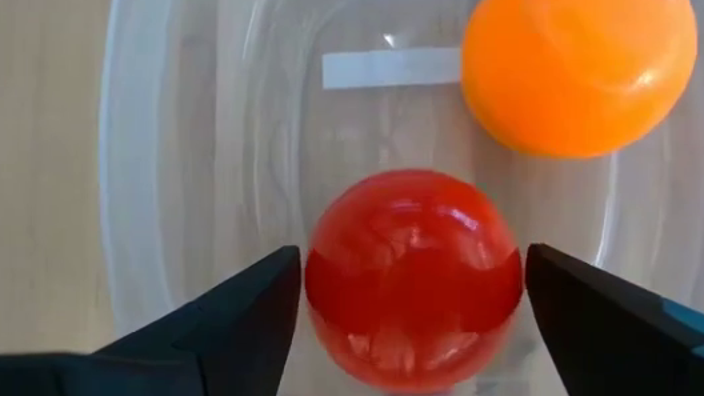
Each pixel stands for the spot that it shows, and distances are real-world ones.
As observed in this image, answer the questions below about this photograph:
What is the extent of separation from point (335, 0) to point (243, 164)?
0.213 ft

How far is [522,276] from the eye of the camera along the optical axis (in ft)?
0.332

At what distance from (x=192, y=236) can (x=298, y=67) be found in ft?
0.223

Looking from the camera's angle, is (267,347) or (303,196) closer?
(267,347)

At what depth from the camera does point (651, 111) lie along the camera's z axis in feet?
0.317

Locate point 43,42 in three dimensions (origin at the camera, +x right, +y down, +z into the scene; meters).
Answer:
(-0.112, -0.057, 0.162)

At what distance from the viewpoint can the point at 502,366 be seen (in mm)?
135

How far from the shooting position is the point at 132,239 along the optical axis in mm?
153

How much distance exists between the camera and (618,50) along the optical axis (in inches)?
3.64

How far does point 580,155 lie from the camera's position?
0.107 metres

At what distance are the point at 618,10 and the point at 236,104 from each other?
4.56 inches

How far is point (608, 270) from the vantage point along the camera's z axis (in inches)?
5.23

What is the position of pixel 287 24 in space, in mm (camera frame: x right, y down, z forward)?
(-22, -60, 151)

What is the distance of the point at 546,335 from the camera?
0.311 ft

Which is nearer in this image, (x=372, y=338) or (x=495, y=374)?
(x=372, y=338)

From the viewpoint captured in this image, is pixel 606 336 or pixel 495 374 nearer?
pixel 606 336

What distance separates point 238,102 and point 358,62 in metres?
0.044

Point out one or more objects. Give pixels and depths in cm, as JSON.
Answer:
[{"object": "red tomato", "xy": [412, 280], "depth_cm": 9.1}, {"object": "orange ball", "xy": [576, 47], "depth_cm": 9.5}]
